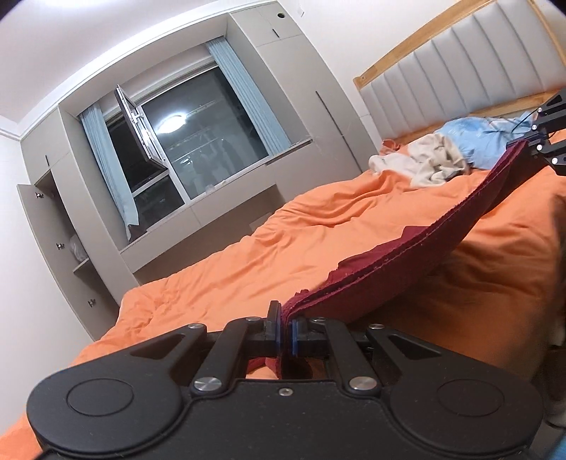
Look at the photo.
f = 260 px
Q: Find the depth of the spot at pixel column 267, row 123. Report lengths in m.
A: 2.399
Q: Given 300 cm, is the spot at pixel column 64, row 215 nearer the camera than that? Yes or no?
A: yes
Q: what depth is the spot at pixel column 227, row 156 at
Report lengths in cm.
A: 273.5
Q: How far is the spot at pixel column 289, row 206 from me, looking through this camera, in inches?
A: 48.4
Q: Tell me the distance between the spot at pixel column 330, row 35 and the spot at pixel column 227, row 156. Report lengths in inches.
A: 65.5
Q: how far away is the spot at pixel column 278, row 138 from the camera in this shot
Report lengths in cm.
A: 243.1
